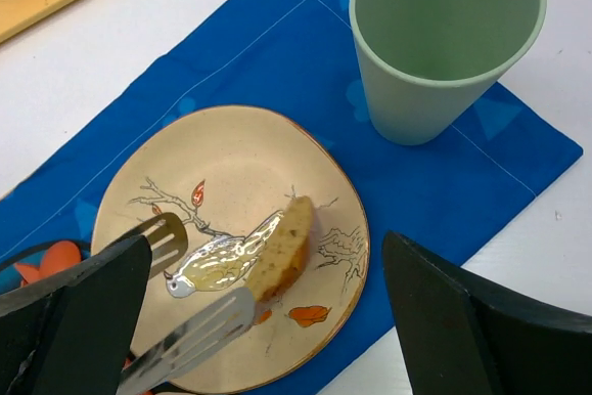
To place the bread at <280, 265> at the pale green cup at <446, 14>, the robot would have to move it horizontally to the right in the image.
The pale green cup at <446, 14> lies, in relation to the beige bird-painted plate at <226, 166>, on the right side of it in the image.
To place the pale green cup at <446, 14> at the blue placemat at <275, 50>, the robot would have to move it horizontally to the left in the image.
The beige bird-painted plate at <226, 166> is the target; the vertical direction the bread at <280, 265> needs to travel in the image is up.
